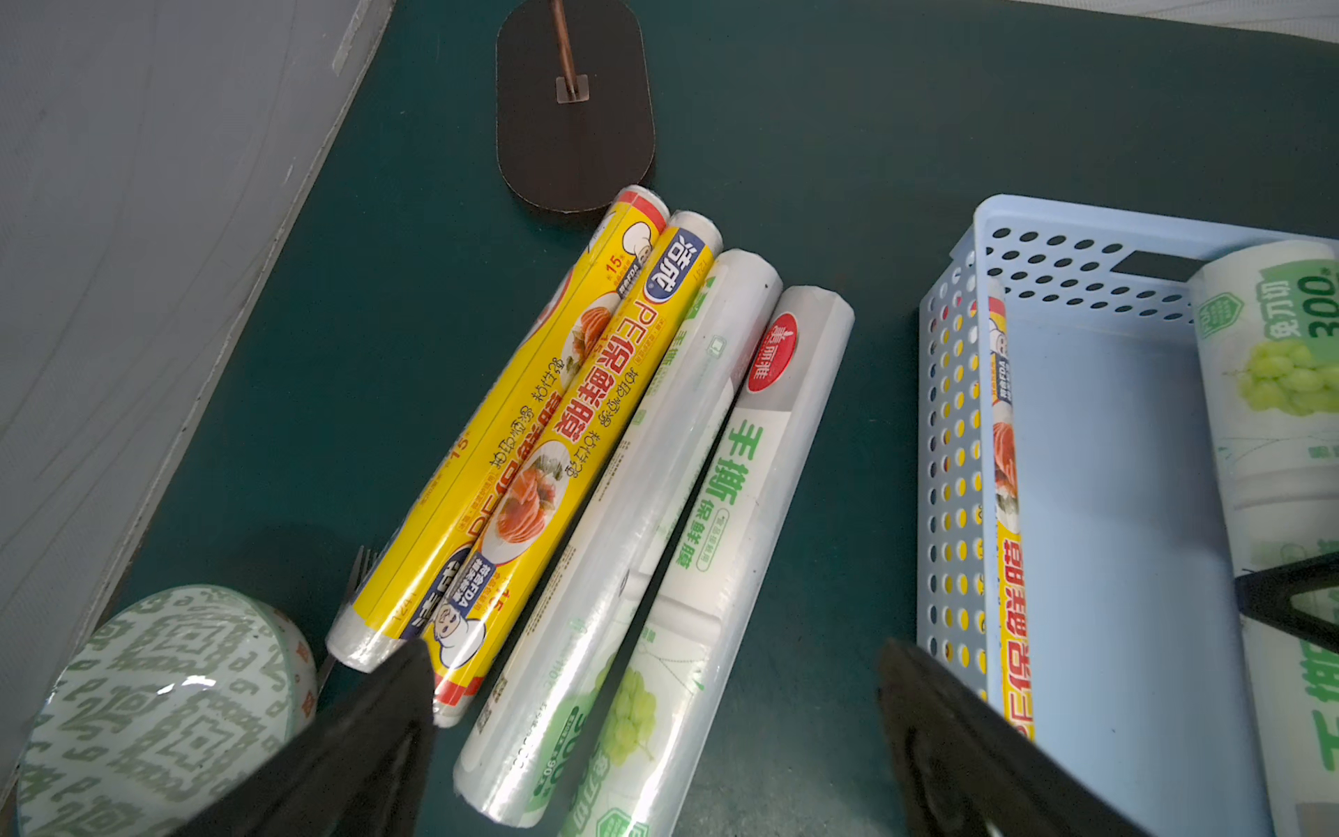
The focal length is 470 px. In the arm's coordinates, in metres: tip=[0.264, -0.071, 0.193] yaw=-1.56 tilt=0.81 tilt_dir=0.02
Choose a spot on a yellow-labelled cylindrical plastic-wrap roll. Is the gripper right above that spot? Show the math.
Yellow-labelled cylindrical plastic-wrap roll: at (402, 591)
Spot straight below the gripper: (666, 620)
Gap right in the image: about -0.137 m
Gap up in the image: about 0.012 m
Image right, in the arm's axes = (cos(yaw), sin(yaw)) = (cos(-1.56), sin(-1.56)) = (0.011, -1.000)
Image up, in the arm's axes = (-sin(yaw), cos(yaw)) = (1.000, 0.011)
Move = gap right * image right + gap up * image up = -0.137 * (0.011, -1.000) + 0.012 * (1.000, 0.011) = (0.010, 0.137) m
Goal = tip + move = (0.264, -0.071) + (0.010, 0.137) = (0.274, 0.066) m
Distance to move = sqrt(0.010^2 + 0.137^2) = 0.137 m
Lined up (within 0.02 m)? 0.137 >= 0.02, so no
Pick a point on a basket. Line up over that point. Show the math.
Basket: at (1132, 667)
Spot straight below the gripper: (666, 620)
Gap right in the image: about 0.254 m
Gap up in the image: about -0.025 m
Image right, in the arm's axes = (cos(yaw), sin(yaw)) = (cos(-1.56), sin(-1.56)) = (0.011, -1.000)
Image up, in the arm's axes = (-sin(yaw), cos(yaw)) = (1.000, 0.011)
Move = gap right * image right + gap up * image up = 0.254 * (0.011, -1.000) + (-0.025) * (1.000, 0.011) = (-0.022, -0.254) m
Goal = tip + move = (0.264, -0.071) + (-0.022, -0.254) = (0.242, -0.325) m
Distance to move = sqrt((-0.022)^2 + (-0.254)^2) = 0.255 m
Lined up to begin with (within 0.02 m)? 0.255 >= 0.02, so no
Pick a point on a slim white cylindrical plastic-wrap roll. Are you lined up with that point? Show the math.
Slim white cylindrical plastic-wrap roll: at (657, 725)
Spot straight below the gripper: (666, 620)
Gap right in the image: about -0.004 m
Gap up in the image: about -0.042 m
Image right, in the arm's axes = (cos(yaw), sin(yaw)) = (cos(-1.56), sin(-1.56)) = (0.011, -1.000)
Image up, in the arm's axes = (-sin(yaw), cos(yaw)) = (1.000, 0.011)
Move = gap right * image right + gap up * image up = -0.004 * (0.011, -1.000) + (-0.042) * (1.000, 0.011) = (-0.042, 0.004) m
Goal = tip + move = (0.264, -0.071) + (-0.042, 0.004) = (0.222, -0.067) m
Distance to move = sqrt((-0.042)^2 + 0.004^2) = 0.042 m
Lined up (within 0.02 m)? 0.042 >= 0.02, so no
